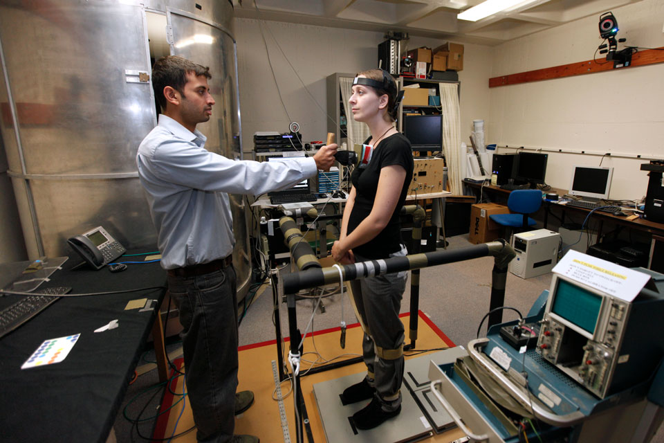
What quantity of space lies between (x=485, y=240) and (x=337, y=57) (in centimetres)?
323

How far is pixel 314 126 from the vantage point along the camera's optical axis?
14.6ft

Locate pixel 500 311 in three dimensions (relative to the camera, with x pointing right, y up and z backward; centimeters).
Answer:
(73, -39, -140)

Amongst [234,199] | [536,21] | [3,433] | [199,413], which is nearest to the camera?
[3,433]

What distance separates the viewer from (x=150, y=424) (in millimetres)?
1793

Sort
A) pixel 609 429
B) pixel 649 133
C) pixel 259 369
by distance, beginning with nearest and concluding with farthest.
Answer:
pixel 609 429 < pixel 259 369 < pixel 649 133

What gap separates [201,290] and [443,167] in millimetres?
3583

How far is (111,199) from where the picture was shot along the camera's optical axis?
7.06 ft

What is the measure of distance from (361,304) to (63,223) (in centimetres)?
203

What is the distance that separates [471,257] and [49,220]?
2571 mm

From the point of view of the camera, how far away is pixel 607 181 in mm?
3539

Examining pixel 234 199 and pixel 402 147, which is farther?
pixel 234 199

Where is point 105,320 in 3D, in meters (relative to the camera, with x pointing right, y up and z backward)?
(-0.91, -0.40, -1.29)

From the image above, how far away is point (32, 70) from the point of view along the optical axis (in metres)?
1.91

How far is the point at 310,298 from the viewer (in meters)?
3.05

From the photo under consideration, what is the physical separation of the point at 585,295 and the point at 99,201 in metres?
2.59

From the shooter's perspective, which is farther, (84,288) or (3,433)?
(84,288)

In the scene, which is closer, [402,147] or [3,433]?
[3,433]

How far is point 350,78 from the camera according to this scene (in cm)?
414

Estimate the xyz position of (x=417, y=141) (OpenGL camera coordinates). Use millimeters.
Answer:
(1225, 1146, -4602)

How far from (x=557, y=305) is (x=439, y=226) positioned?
3.66 metres

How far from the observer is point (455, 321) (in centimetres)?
273

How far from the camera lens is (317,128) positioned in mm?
4465
